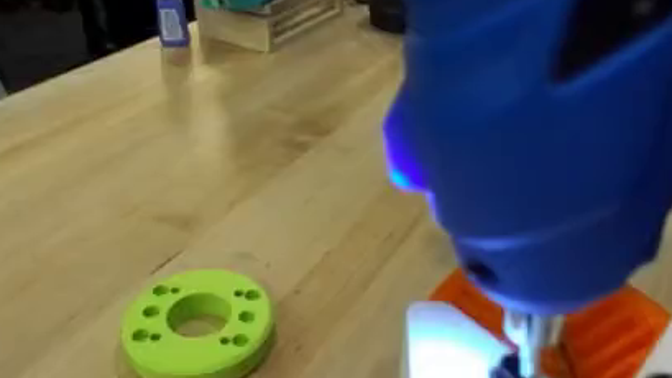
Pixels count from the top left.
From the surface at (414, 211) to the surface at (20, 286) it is 0.294 m.
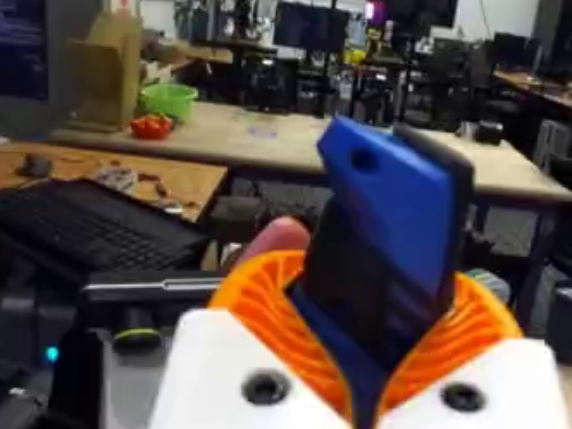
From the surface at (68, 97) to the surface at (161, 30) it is 2.516 m.
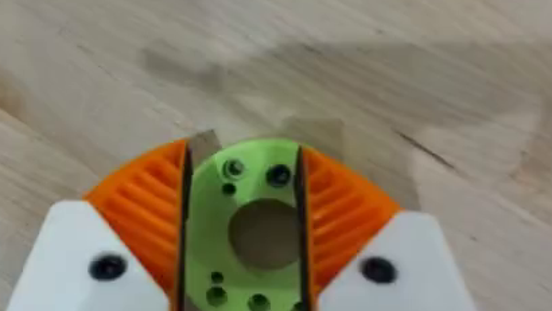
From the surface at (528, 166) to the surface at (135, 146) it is 0.181 m.
